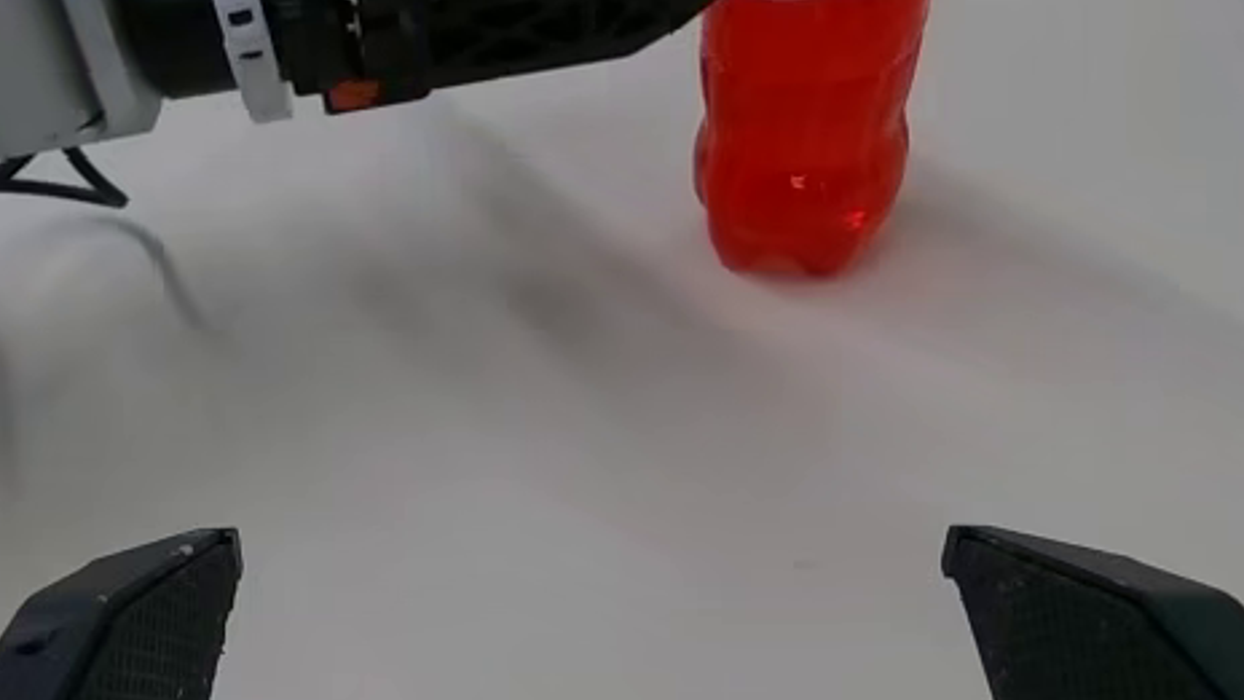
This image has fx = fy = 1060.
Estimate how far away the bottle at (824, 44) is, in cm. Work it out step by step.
Actual size ≈ 5.4 cm
Edges: (701, 41), (921, 48)
Size in the image = sqrt((921 - 701)^2 + (48 - 41)^2) = 220 px
Distance = focal length * actual size / size in the image = 1060 * 5.4 / 220 = 26.0 cm
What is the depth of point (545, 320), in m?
0.308
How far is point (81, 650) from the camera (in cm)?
7.2
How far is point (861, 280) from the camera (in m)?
0.299
